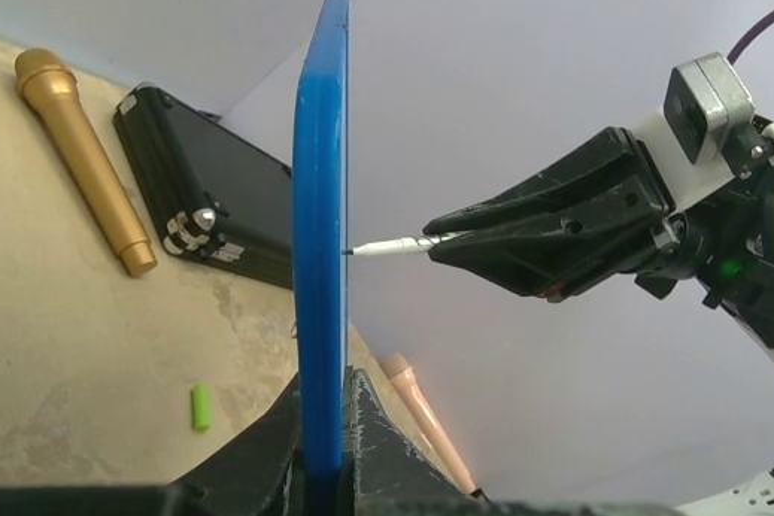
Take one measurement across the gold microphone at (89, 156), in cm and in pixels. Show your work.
Actual span ≈ 23.4 cm
Endpoints: (27, 49), (153, 266)
Span in pixels = √((153 − 27)² + (266 − 49)²) = 251 px
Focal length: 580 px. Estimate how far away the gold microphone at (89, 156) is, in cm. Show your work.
Distance from the camera = focal length × actual span / span in pixels = 580 × 23.4 / 251 = 54.1 cm
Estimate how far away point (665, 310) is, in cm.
78.6
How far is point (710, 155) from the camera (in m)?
0.30
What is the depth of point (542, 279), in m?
0.36
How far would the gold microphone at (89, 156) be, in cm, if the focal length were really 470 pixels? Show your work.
Distance from the camera = focal length × actual span / span in pixels = 470 × 23.4 / 251 = 43.8 cm
